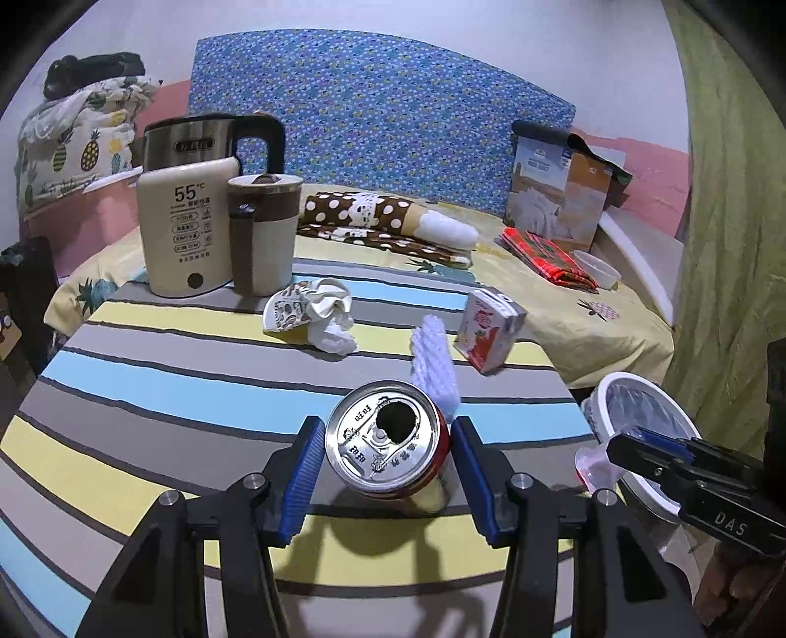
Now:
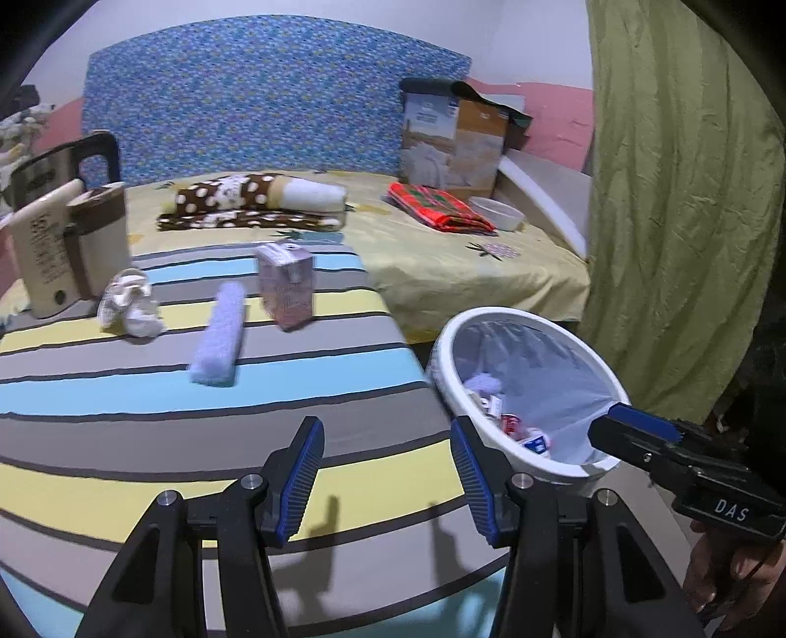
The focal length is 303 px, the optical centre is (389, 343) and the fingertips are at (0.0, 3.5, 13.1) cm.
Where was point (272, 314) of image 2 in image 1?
[469, 355]
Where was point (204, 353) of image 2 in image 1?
[445, 389]
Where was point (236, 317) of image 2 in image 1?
[447, 354]
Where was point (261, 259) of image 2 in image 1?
[479, 304]
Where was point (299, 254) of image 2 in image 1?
[515, 307]
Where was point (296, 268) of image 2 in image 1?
[515, 321]
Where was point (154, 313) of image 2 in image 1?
[348, 330]
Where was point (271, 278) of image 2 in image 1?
[488, 324]
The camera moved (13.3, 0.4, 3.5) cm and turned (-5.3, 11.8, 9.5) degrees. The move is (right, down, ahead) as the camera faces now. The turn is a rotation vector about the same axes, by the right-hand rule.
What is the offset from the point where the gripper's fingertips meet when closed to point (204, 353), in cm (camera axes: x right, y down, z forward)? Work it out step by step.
Same point in image 1: (445, 389)
Lens distortion: too large to triangulate
Depth by eye ~ 20.5 cm
Right of the camera ~ -14.5 cm
Down from the camera ~ 0.8 cm
From the fingertips = (right, down, depth) - fingertips = (-14.5, 0.8, 20.5) - (0.0, 3.5, 13.1) = (-14.5, -2.7, 7.4) cm
Would the fingertips close on that exact spot? no
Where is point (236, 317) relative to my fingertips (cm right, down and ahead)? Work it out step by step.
Same point in image 1: (447, 354)
Lens distortion: too large to triangulate
Depth by eye ~ 24.6 cm
Right of the camera ~ -13.7 cm
Down from the camera ~ -2.4 cm
From the fingertips = (right, down, depth) - fingertips = (-13.7, -2.4, 24.6) - (0.0, 3.5, 13.1) = (-13.7, -5.9, 11.5) cm
Would the fingertips close on that exact spot? no
